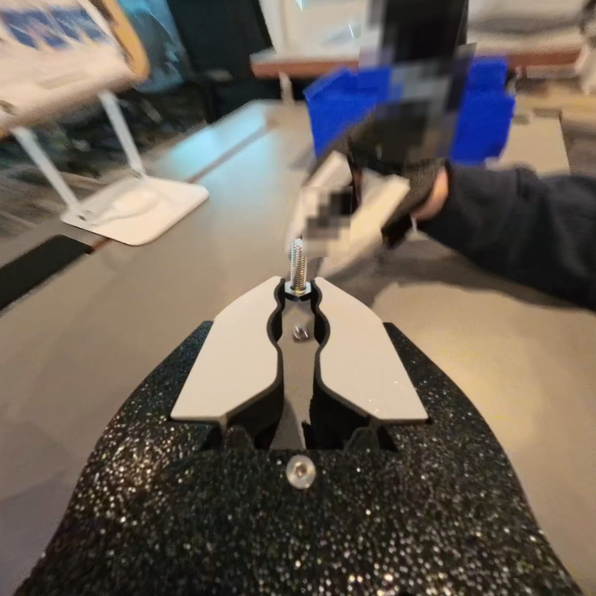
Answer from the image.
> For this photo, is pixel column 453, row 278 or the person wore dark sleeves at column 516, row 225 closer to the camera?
person wore dark sleeves at column 516, row 225
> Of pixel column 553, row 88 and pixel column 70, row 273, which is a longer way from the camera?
pixel column 553, row 88
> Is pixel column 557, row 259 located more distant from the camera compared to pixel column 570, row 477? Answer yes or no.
yes
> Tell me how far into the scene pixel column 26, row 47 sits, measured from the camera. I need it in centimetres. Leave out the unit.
27.8
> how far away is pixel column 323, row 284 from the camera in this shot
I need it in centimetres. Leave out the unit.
11.9
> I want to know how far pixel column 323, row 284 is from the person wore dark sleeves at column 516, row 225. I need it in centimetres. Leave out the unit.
21.8
